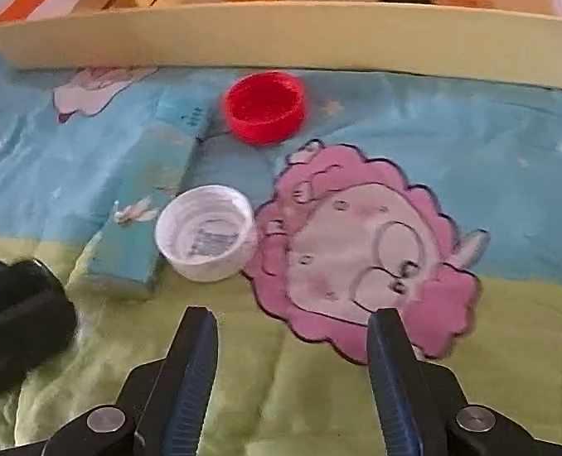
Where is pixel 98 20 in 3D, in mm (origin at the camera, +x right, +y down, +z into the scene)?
(-85, -94, 210)

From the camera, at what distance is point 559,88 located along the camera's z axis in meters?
0.178

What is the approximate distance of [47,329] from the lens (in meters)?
0.130

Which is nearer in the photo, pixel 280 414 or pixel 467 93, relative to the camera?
pixel 280 414

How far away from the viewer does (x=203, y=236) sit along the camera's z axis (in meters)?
0.160

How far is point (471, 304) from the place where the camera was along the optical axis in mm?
137

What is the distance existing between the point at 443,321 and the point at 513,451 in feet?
0.218

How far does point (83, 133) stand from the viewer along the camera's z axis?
0.689 feet

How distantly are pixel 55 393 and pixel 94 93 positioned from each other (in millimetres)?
139

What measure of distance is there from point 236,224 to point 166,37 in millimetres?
104

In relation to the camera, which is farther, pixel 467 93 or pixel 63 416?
pixel 467 93

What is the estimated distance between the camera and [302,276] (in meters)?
0.153

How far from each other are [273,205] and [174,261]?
0.039 meters

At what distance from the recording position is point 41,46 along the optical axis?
23.3cm

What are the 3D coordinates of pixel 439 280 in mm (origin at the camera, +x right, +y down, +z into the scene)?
(46, 16, 143)

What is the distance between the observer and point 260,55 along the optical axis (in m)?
0.206

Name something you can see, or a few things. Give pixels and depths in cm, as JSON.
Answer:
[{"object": "orange-rimmed tray", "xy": [306, 41], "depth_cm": 19.6}, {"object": "white cap", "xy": [206, 233], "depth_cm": 16.0}, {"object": "light-blue box", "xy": [144, 207], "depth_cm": 16.7}, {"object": "cartoon-print quilt", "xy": [554, 203], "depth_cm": 15.0}, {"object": "red cap", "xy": [264, 108], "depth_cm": 19.5}]

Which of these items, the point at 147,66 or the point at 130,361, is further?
the point at 147,66
